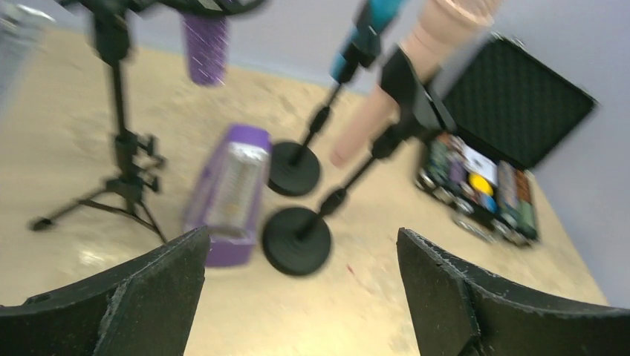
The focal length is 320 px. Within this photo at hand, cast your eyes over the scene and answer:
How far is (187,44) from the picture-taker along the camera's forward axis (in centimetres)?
28.3

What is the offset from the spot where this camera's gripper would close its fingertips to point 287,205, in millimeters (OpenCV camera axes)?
(-44, 14, 357)

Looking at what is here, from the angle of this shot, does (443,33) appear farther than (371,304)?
No

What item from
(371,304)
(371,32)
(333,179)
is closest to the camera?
(371,32)

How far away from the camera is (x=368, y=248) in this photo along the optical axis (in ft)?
1.717

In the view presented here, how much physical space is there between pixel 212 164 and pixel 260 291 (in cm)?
19.7

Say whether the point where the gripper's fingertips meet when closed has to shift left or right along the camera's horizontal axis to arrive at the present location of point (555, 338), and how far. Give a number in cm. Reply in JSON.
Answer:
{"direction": "right", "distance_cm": 4.5}

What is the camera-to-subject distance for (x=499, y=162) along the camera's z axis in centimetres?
77.0

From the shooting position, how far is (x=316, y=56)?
0.674m

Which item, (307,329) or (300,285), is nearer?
(307,329)

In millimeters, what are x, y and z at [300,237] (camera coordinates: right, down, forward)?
(-28, 81, 456)

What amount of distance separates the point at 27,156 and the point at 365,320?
0.489 meters

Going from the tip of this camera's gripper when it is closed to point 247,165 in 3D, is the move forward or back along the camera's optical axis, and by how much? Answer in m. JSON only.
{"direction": "forward", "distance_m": 0.144}

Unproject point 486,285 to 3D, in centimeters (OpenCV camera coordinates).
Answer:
(4.2, 2.7, 8.0)

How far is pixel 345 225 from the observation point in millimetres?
531

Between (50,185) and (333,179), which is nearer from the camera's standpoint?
(50,185)

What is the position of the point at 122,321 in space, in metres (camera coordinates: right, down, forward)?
(-0.050, 0.036, 0.080)

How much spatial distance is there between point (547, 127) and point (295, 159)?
2.018 ft

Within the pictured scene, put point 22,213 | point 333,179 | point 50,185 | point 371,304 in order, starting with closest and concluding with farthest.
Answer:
point 22,213
point 50,185
point 371,304
point 333,179

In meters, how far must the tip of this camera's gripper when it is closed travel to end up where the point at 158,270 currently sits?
0.065

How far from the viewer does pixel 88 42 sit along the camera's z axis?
51.9 centimetres

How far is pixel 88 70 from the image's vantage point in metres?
0.492

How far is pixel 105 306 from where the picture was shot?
0.242 feet

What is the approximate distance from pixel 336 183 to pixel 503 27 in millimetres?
508

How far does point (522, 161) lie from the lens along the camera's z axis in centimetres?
78.6

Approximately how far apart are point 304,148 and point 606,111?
76.3 centimetres

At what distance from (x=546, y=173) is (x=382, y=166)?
540mm
